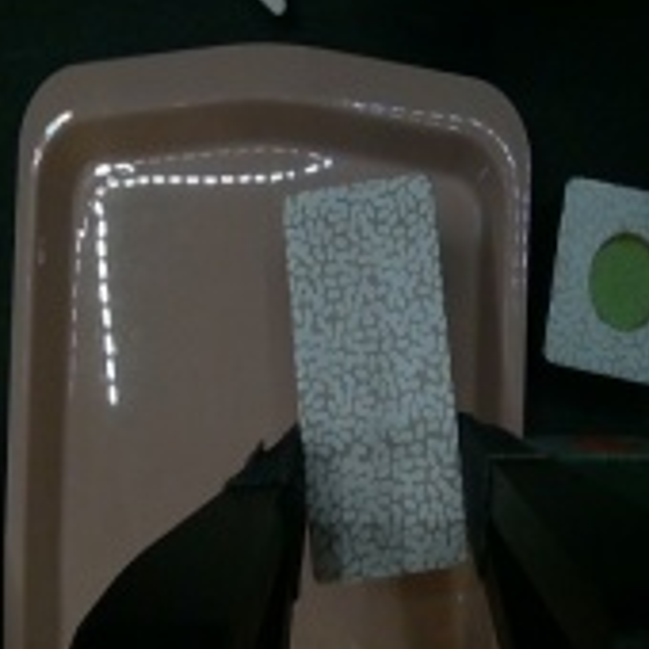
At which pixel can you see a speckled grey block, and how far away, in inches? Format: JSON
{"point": [372, 395], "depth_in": 5.2}

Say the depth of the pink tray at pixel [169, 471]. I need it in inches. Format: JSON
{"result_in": 7.5}

